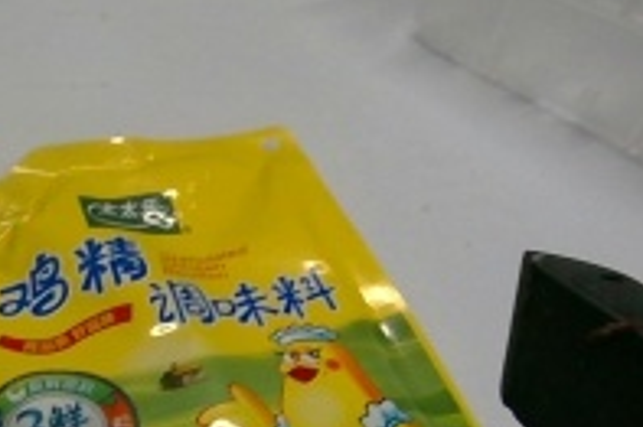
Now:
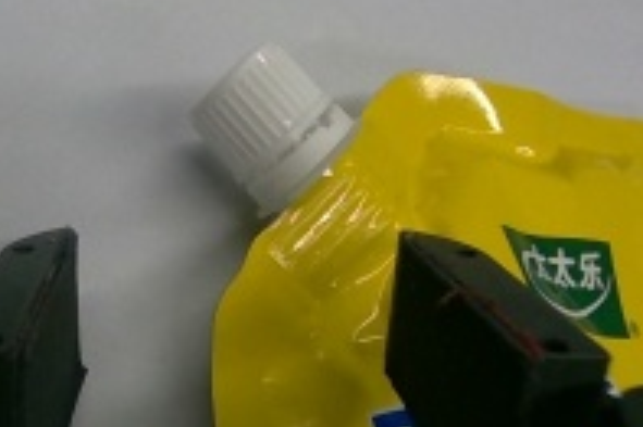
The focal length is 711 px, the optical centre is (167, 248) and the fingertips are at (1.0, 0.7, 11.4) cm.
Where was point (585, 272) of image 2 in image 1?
[146, 208]
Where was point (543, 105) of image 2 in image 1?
[135, 143]
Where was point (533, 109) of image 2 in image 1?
[125, 144]
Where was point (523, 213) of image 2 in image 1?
[99, 188]
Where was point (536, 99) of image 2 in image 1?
[128, 139]
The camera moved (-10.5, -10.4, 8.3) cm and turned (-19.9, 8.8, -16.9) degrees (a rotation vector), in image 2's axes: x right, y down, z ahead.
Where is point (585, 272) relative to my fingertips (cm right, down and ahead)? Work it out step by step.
Same point in image 1: (146, 208)
Lens distortion: small
Corrected for the turn = (146, 208) rotated by (19.9, -8.8, 16.9) degrees = (82, -77)
Disparity in x = 82 - 585 = -503 px
Pixels from centre = 82 - 167 = -85 px
Depth = (focal length · move right - pixels from centre · move ahead) / disparity = (711 · (-10.5) - (-85) · 8.3) / (-503) = (-7465.5 - (-705.5)) / (-503) = -6760 / (-503) = 13.4 cm
Right of the camera = (x - centre x) · depth / focal length = (585 - 167) · 13.4 / 711 = 7.9 cm
Down from the camera = (y - centre y) · depth / focal length = (272 - 248) · 13.4 / 711 = 0.5 cm
From the fingertips = (right, down, depth) - fingertips = (7.9, 0.5, 13.4) - (1.0, 0.7, 11.4) = (6.9, -0.2, 2.0) cm
Between the fingers? no
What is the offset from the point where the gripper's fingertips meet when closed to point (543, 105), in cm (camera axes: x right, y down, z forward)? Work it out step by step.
Same point in image 1: (135, 143)
Lens distortion: small
Corrected for the turn = (135, 143) rotated by (19.9, -8.8, 16.9) degrees = (90, -159)
Disparity in x = 90 - 543 = -453 px
Pixels from centre = 90 - 167 = -77 px
Depth = (focal length · move right - pixels from centre · move ahead) / disparity = (711 · (-10.5) - (-77) · 8.3) / (-453) = (-7465.5 - (-639.1)) / (-453) = -6826.4 / (-453) = 15.1 cm
Right of the camera = (x - centre x) · depth / focal length = (543 - 167) · 15.1 / 711 = 8.0 cm
Down from the camera = (y - centre y) · depth / focal length = (105 - 248) · 15.1 / 711 = -3.0 cm
From the fingertips = (right, down, depth) - fingertips = (8.0, -3.0, 15.1) - (1.0, 0.7, 11.4) = (7.0, -3.7, 3.7) cm
Between the fingers? no
